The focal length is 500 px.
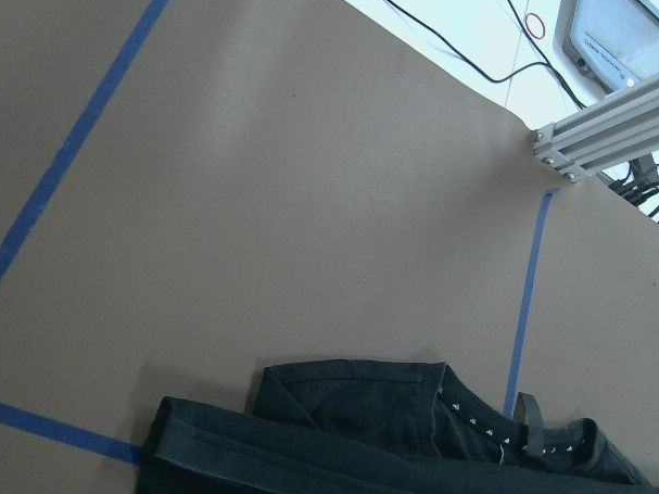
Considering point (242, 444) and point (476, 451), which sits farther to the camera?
point (476, 451)

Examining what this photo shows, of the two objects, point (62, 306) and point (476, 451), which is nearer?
point (62, 306)

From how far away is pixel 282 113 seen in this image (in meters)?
0.401

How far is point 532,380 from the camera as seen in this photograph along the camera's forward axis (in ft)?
1.500

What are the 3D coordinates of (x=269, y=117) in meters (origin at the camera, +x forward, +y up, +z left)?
(0.395, 0.101, 0.047)

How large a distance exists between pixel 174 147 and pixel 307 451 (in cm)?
23.0

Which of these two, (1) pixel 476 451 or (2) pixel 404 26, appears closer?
(1) pixel 476 451

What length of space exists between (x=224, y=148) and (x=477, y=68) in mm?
446

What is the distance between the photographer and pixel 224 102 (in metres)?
0.380

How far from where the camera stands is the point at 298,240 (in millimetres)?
383

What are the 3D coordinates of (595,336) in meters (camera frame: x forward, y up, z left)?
(0.511, -0.090, -0.267)

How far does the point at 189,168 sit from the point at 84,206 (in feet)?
0.243

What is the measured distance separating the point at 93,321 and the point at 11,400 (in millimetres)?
60

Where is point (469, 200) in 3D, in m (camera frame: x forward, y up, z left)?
(0.472, 0.043, -0.130)

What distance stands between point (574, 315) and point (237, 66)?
0.393m

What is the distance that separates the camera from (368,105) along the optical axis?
442 mm

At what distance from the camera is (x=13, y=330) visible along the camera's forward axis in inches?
11.35

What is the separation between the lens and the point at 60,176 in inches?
12.46

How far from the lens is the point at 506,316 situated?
1.512ft

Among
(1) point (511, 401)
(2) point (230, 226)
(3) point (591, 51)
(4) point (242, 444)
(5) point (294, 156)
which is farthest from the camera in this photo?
(3) point (591, 51)

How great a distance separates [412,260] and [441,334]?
0.067m

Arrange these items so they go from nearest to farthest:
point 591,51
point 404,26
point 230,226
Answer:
point 230,226 < point 404,26 < point 591,51

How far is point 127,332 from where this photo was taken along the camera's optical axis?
31.6 centimetres
